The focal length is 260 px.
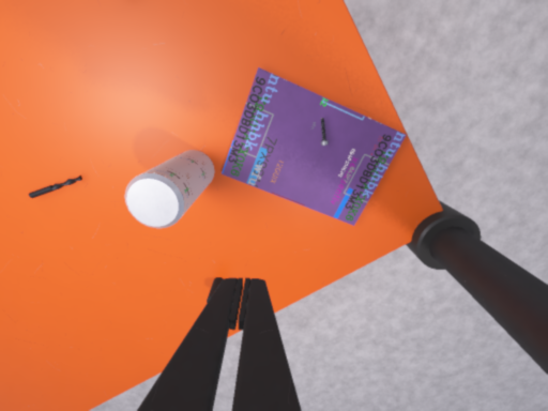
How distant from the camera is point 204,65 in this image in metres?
0.312

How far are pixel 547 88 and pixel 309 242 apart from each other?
1.327 metres

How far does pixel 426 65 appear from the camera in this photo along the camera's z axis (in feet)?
3.328

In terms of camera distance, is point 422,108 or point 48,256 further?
point 422,108

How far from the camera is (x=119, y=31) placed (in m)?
0.299

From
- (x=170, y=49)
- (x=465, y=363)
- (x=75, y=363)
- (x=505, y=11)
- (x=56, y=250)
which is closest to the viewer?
(x=170, y=49)

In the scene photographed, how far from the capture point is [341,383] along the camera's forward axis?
1658mm

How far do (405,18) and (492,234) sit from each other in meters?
1.065

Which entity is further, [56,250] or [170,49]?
[56,250]

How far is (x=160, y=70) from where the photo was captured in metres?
0.313

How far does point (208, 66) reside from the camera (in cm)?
31.2

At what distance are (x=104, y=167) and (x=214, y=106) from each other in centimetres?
17.5

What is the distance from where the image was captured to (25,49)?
30.6cm

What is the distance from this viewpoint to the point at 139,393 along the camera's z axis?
1.698m

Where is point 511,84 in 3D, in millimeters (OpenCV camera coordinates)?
(941, -482, 1036)

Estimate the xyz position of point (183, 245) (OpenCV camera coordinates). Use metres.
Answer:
(-0.138, 0.061, 0.399)

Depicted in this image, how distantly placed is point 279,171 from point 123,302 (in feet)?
1.133

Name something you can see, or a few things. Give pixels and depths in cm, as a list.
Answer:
- book [298,155]: 34.0 cm
- bolt [323,133]: 32.3 cm
- can [169,188]: 22.6 cm
